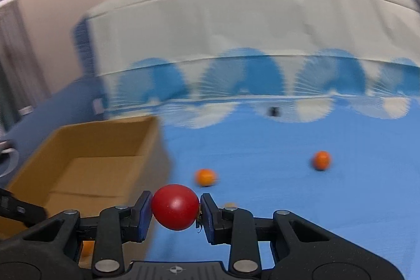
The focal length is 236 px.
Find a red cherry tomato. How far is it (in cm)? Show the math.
Pixel: (175, 207)
Opposite edges: (154, 196), (196, 217)
Size in pixels = sqrt((196 - 154)**2 + (217 - 196)**2) = 47 px
True size ~ 2.7 cm
Distance = focal length * true size / size in pixels = 236 * 2.7 / 47 = 13.6 cm
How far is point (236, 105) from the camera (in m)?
0.682
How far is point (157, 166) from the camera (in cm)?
44.0
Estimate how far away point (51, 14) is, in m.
0.876
